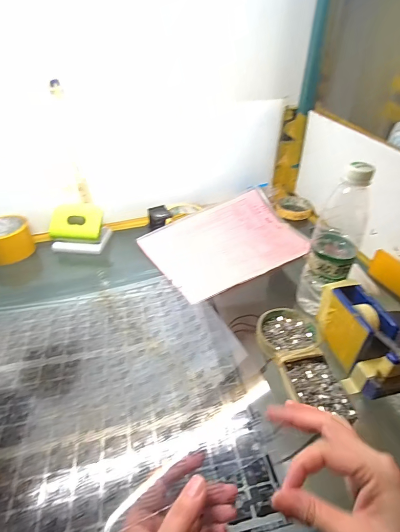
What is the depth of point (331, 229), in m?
0.416
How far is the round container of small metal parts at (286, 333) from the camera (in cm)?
44.7
